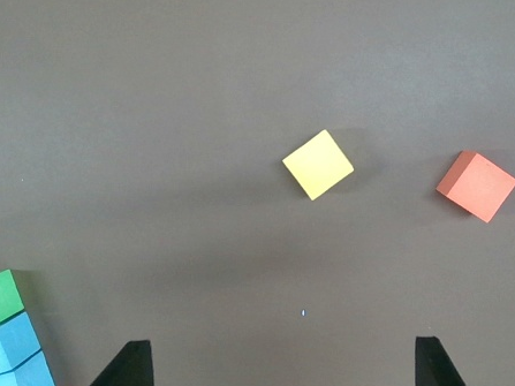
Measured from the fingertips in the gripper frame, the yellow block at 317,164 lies 1.8 cm right, 4.0 cm up and 37.1 cm forward.
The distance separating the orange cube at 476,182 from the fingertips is 42.0 cm.
